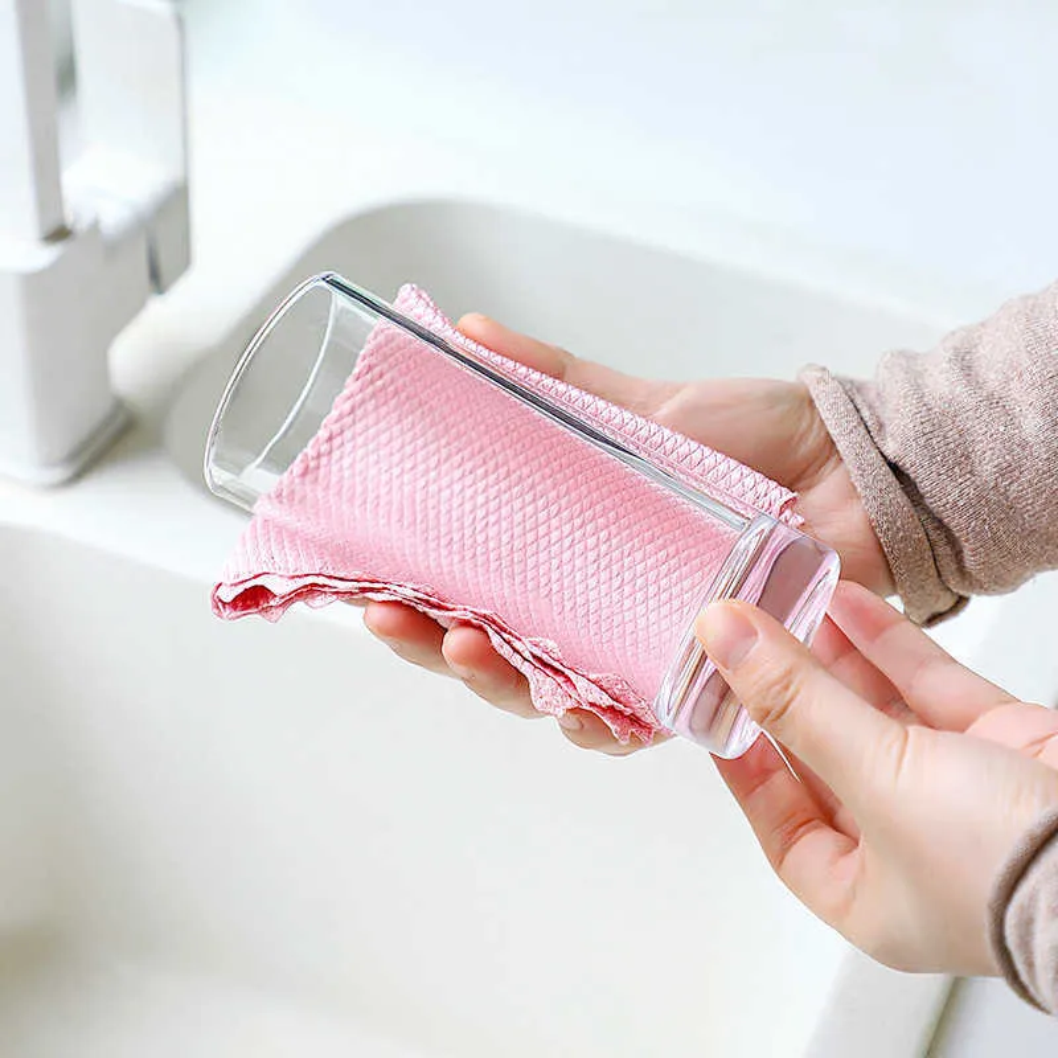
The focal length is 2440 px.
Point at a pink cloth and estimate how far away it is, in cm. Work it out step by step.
Location: (499, 524)
Edges: (292, 468), (709, 579)
Span in the image = √((709 − 292)² + (579 − 468)²) = 432 px
Real span ≈ 9.9 cm
Distance = focal length × real span ÷ span in the image = 2440 × 9.9 ÷ 432 = 55.9 cm
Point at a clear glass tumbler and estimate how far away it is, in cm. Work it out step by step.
Location: (322, 373)
Edges: (247, 352), (808, 638)
Span in the image = √((808 − 247)² + (638 − 352)²) = 630 px
Real span ≈ 14.6 cm
Distance = focal length × real span ÷ span in the image = 2440 × 14.6 ÷ 630 = 56.5 cm
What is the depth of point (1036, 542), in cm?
68.8
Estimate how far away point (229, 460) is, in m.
0.574
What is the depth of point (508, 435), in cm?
55.8
